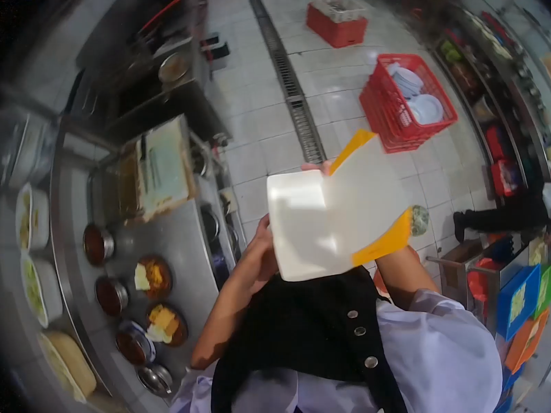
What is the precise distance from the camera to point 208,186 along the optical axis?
108.6cm

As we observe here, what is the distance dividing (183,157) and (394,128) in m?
1.329

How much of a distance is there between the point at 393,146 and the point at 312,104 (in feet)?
2.493

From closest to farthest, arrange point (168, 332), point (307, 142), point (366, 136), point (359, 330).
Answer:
point (359, 330), point (366, 136), point (168, 332), point (307, 142)

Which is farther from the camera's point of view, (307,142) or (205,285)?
(307,142)

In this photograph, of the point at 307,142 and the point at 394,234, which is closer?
the point at 394,234

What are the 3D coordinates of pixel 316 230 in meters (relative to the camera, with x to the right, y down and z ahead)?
(0.078, 0.046, 0.401)

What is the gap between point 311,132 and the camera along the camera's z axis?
1.683 metres

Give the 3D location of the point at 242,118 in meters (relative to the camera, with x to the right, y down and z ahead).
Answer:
(-0.281, -0.729, 1.642)

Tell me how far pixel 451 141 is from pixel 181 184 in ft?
7.185

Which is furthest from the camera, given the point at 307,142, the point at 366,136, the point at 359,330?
the point at 307,142

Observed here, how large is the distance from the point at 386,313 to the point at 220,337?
317 millimetres

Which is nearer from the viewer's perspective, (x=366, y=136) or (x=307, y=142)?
(x=366, y=136)

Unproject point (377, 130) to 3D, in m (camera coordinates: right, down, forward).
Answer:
(0.799, -0.620, 1.482)

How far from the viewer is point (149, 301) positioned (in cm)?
70.4

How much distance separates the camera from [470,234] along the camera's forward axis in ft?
4.289

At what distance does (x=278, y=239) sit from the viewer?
0.396m

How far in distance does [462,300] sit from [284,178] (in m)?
1.395

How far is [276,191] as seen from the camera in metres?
0.450

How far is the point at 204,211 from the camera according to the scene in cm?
106.5

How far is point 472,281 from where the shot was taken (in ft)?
2.632

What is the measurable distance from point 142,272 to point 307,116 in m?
1.593

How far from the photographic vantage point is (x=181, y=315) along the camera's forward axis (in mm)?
688
